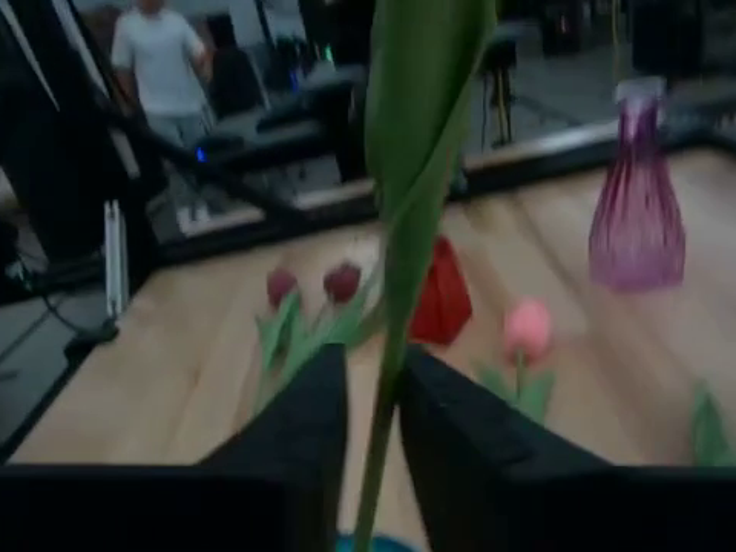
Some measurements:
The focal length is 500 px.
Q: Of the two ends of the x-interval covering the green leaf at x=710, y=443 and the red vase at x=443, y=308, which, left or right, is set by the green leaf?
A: Right
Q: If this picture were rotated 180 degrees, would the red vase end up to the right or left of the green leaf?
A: Right
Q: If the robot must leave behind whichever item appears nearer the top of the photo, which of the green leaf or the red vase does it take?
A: The green leaf
